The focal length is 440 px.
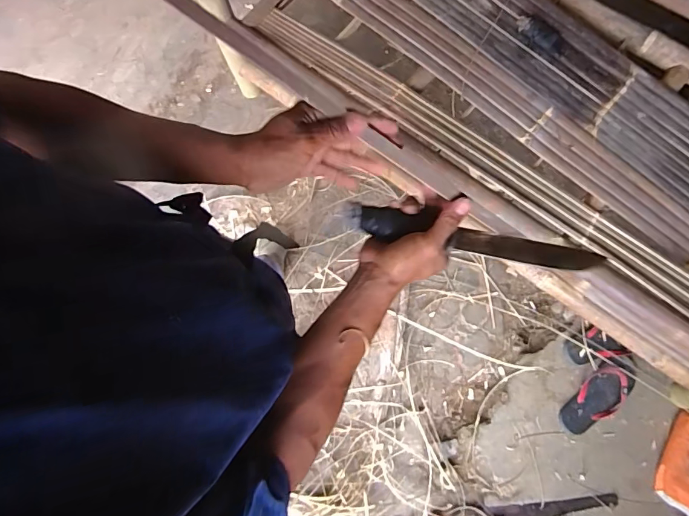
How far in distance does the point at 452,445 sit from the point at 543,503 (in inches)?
10.10

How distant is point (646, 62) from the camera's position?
1.11 meters

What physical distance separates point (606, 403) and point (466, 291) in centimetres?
46.9

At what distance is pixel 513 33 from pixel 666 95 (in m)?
0.40

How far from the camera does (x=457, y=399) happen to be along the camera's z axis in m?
1.25

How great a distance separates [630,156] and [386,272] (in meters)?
0.90

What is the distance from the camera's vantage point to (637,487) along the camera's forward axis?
1.11 metres

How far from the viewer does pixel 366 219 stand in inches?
19.75

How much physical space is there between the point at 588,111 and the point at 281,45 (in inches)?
31.54

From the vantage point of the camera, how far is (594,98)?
1.05m

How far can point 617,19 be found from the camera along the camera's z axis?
111.8cm

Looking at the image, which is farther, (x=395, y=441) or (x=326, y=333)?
(x=395, y=441)

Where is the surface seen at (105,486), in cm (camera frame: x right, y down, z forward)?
(-11.2, 10.8, 21.0)

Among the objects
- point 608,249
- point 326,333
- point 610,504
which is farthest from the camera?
point 610,504

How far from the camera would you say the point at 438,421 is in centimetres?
122.5

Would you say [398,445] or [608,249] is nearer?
[608,249]

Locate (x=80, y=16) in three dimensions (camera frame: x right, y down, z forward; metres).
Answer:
(-0.950, -0.870, 1.601)

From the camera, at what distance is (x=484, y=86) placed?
42.14 inches

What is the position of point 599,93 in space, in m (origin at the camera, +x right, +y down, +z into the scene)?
(0.614, -0.394, 1.050)

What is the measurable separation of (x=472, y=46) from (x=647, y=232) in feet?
1.98

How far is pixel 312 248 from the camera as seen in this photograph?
4.439 feet

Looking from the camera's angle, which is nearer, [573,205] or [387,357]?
[573,205]

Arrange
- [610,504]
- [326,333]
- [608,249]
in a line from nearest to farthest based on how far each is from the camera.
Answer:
[326,333] < [608,249] < [610,504]
